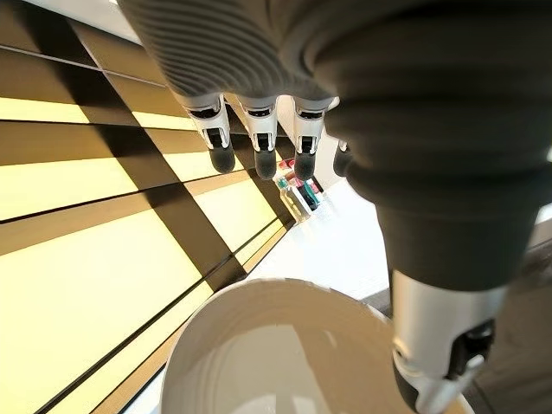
Operator: How far is the surface at <433, 379> from the surface at <385, 226>? (Unit: inches)
Robot: 2 inches
Operator: Roughly how much farther back than the surface at <385, 226> is the surface at <281, 79>? (Unit: inches)
Robot: 1 inch
Operator: Looking at this photo, what's the depth of the surface at <487, 121>? (Unit: inches)
Robot: 2 inches
